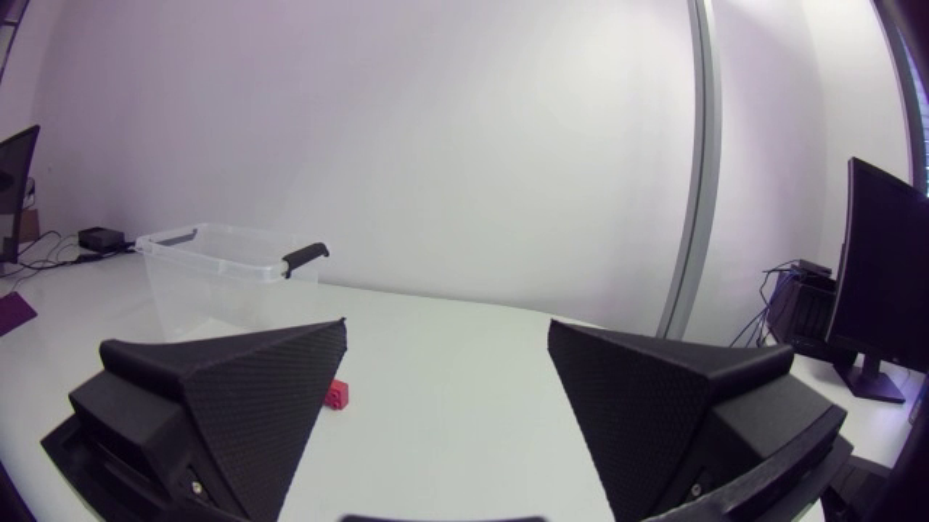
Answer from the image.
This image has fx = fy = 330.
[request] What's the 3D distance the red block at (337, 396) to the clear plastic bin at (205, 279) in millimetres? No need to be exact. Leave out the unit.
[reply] 219
